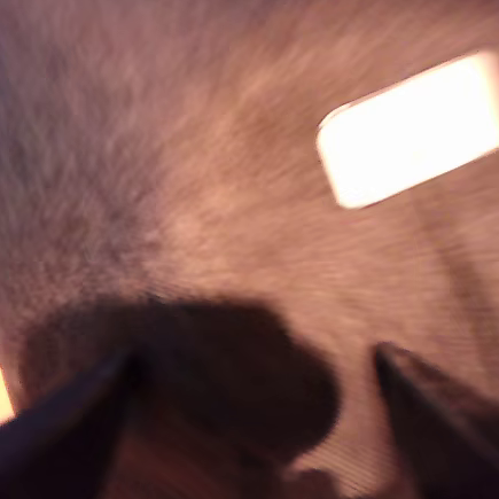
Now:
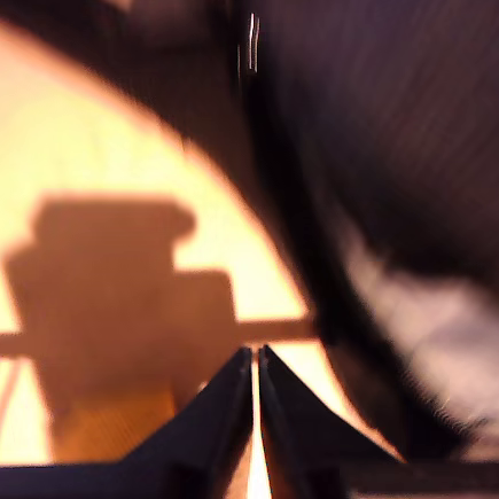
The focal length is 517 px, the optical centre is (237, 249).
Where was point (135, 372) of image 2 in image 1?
out of view
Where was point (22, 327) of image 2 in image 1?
out of view
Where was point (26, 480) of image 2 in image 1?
on the gripper
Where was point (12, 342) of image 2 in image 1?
out of view
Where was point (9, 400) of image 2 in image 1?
out of view
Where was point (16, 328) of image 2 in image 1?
out of view
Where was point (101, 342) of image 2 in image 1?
out of view
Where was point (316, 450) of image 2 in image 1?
on the gripper
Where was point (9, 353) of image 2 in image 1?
out of view
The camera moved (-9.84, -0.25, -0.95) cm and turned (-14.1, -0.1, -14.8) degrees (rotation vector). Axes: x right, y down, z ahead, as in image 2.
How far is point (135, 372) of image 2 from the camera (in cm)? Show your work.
Match in image 1: out of view, so can't triangulate
Estimated depth: about 29.7 cm
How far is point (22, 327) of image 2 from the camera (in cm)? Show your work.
Match in image 1: out of view, so can't triangulate
Estimated depth: about 29.7 cm
